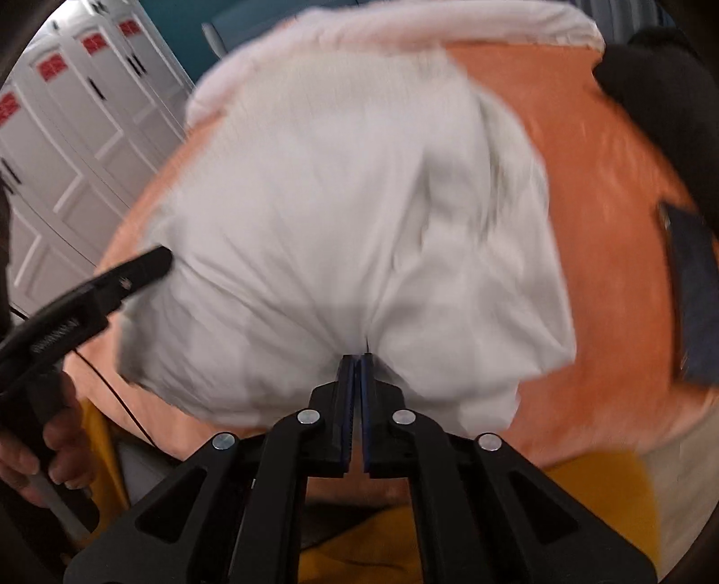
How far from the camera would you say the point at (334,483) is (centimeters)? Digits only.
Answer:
12.6
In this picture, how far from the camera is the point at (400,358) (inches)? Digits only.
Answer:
4.6
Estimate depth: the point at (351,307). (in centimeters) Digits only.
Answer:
12.6
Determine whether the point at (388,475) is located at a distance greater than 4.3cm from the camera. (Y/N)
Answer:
Y
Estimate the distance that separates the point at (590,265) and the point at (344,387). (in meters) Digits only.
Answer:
0.168
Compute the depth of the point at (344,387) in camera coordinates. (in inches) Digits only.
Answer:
3.7
